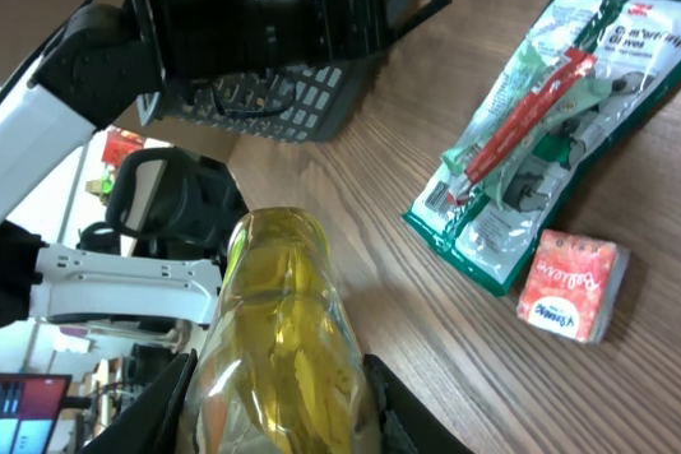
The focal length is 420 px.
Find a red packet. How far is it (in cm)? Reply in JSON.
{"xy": [580, 263], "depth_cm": 29.7}
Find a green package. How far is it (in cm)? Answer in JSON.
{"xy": [631, 31], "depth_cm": 31.2}
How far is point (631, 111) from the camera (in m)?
0.301
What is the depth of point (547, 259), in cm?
31.6
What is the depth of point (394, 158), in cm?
52.3
